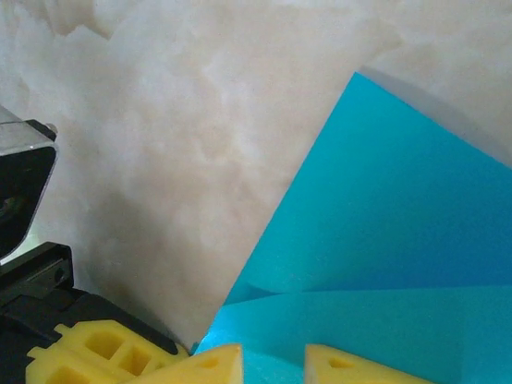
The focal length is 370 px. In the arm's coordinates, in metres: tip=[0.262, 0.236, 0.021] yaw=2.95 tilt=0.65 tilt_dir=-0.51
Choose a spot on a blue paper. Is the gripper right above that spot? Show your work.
Blue paper: pixel (413, 258)
Where the gripper would land: (277, 361)
Offset right in the image ≈ 0.029 m
Offset up in the image ≈ 0.033 m
Image right, in the arm's axes = (cos(yaw), sin(yaw)) = (cos(2.95), sin(2.95)) = (-0.982, 0.190)
Image up, in the arm's axes = (-sin(yaw), cos(yaw)) = (-0.190, -0.982)
Move = offset right × image right + offset up × image up = 0.029 × (-0.982, 0.190) + 0.033 × (-0.190, -0.982) = (-0.035, -0.027) m
New position = tip + move = (0.262, 0.236) + (-0.035, -0.027) = (0.227, 0.209) m
Distance to move = √((-0.035)² + (-0.027)²) = 0.044 m
Lined up (within 0.02 m)? 0.044 ≥ 0.02, so no
